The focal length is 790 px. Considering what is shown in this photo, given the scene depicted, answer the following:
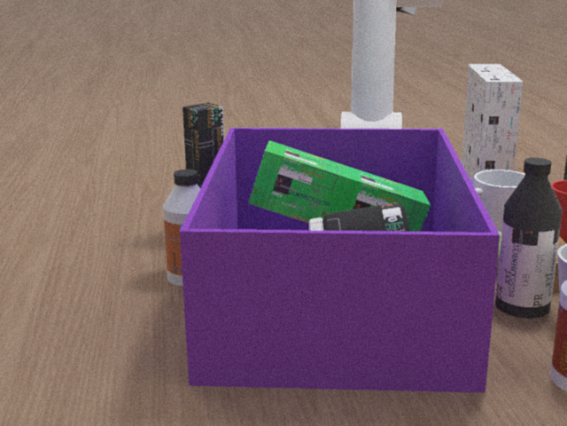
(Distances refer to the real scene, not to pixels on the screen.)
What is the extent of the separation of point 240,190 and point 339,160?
151mm

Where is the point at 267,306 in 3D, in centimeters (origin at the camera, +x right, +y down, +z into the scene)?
(-1.5, 9.1, 76.9)

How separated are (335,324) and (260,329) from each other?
0.075m

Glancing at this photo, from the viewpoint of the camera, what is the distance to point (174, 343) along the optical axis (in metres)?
0.888

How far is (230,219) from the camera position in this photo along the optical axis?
1.083 m

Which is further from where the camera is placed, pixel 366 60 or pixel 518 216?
pixel 366 60

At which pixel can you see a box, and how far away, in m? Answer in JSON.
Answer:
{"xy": [326, 187], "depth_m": 0.938}

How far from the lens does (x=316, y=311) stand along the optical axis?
30.21 inches

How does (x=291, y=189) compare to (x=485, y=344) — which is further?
(x=291, y=189)

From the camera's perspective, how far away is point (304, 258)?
749 mm

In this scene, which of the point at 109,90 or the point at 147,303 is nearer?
the point at 147,303

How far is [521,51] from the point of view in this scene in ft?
9.228

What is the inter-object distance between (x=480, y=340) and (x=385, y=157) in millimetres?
405

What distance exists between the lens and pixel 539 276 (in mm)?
916

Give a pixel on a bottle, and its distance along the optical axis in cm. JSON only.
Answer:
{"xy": [529, 244], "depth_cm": 90.3}

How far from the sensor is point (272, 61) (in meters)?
2.666

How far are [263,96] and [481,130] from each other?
0.940 metres

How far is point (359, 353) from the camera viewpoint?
781mm

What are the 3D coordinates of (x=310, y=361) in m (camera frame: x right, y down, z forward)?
(0.027, 0.149, 0.787)
